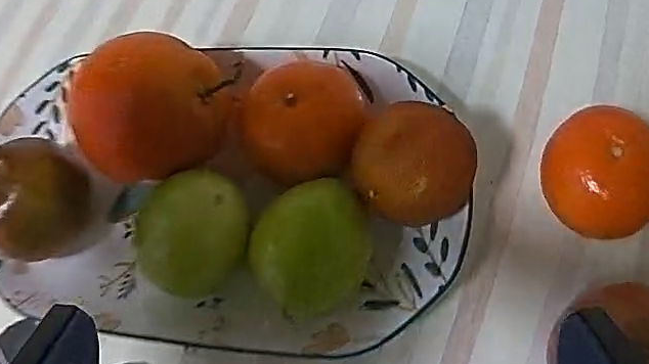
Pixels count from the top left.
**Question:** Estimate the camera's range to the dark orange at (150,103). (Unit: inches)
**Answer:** 10.8 inches

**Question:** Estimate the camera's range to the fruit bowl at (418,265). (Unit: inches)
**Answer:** 11.4 inches

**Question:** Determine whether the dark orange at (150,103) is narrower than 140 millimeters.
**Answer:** Yep

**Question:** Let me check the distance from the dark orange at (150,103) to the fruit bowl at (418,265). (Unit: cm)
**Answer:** 14.3 centimeters

